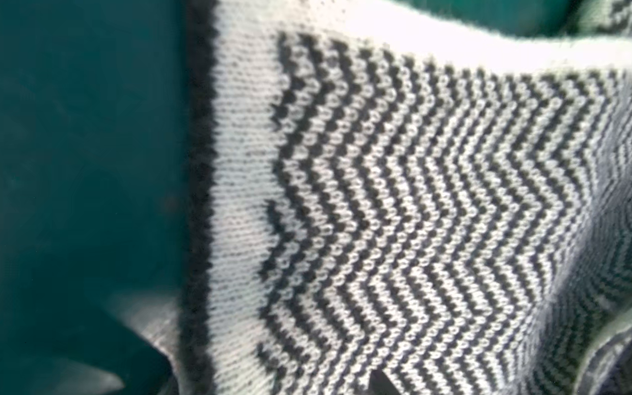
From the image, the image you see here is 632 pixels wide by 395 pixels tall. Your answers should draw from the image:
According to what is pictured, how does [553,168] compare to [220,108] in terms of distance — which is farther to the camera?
[553,168]

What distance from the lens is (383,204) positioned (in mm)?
115

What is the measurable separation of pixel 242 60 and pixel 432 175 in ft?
0.26

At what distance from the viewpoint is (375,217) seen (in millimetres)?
115

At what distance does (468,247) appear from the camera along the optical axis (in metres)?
0.14

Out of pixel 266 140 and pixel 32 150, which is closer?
pixel 32 150

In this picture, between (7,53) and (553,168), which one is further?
(553,168)

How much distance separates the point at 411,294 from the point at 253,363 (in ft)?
0.21

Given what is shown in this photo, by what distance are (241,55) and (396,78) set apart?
5.2cm

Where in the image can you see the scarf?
[420, 198]

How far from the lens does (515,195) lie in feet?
0.48

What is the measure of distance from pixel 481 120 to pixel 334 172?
0.220ft

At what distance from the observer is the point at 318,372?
117 mm

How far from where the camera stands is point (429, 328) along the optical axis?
0.471 feet

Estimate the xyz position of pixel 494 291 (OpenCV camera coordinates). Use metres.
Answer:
(0.073, 0.036, 0.155)

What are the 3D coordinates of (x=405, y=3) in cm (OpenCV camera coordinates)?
(2.7, -5.7, 10.6)

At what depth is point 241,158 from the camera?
0.08 meters

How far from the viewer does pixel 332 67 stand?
0.305 feet
